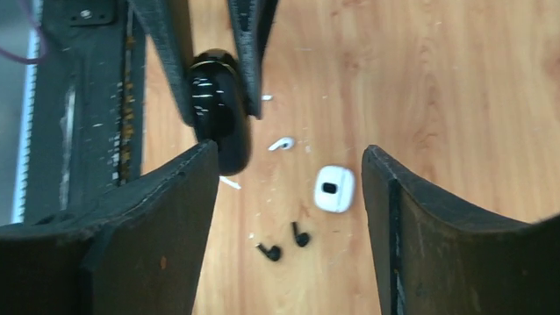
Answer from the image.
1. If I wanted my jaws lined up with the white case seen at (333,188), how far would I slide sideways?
4.1 cm right
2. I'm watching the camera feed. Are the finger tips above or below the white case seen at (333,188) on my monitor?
above
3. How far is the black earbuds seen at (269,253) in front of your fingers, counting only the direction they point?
7.0 cm
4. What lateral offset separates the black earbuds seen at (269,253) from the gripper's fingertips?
3.6 cm left
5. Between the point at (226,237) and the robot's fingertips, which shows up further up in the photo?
the robot's fingertips
